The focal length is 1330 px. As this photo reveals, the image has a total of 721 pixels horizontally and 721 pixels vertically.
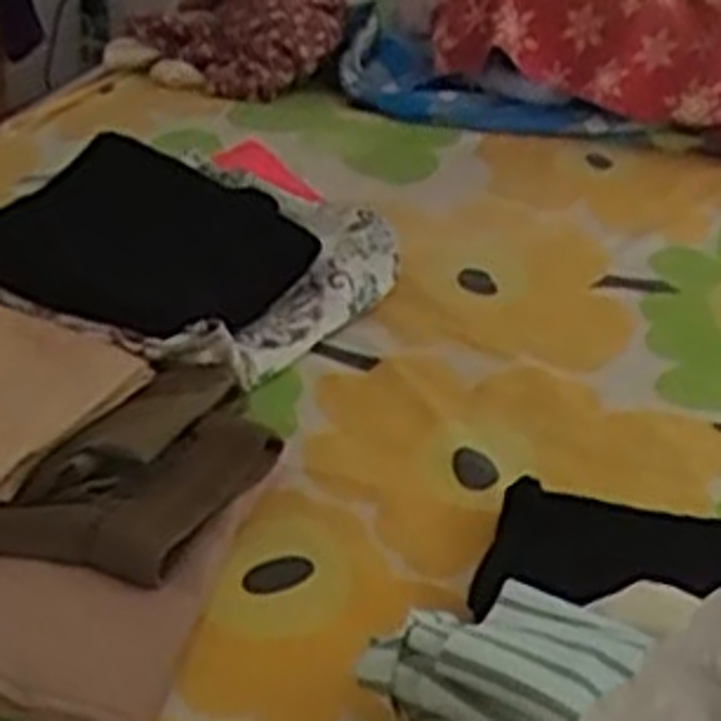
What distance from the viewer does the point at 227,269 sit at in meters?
1.283

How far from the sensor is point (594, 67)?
1.538 meters

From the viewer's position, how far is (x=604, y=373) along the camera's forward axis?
3.728ft

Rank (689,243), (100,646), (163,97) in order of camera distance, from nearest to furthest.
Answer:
(100,646), (689,243), (163,97)

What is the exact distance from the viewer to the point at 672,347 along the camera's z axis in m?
1.162

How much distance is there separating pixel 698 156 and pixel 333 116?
0.435 m

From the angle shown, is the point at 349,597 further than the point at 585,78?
No

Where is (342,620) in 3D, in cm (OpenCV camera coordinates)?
(-1.1, 16.6, 84.5)

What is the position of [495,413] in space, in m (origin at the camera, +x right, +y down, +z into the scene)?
(0.109, 0.043, 1.073)

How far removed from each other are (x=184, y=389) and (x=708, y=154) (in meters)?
0.821

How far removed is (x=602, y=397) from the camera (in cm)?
110.4

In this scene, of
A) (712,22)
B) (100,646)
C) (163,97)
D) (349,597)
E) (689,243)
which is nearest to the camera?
(100,646)

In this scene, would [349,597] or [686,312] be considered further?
[686,312]

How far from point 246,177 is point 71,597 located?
626 millimetres

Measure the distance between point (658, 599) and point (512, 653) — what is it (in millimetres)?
150

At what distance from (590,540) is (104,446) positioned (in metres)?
0.327

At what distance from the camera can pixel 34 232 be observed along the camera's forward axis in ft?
3.822

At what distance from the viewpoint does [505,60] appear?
1.580 metres

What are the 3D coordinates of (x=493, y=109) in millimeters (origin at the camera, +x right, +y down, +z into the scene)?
(157, -294, 1588)

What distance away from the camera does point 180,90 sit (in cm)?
168.8

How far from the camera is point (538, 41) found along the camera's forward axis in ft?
5.134

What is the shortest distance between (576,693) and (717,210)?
90.9cm

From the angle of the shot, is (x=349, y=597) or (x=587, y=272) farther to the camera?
(x=587, y=272)
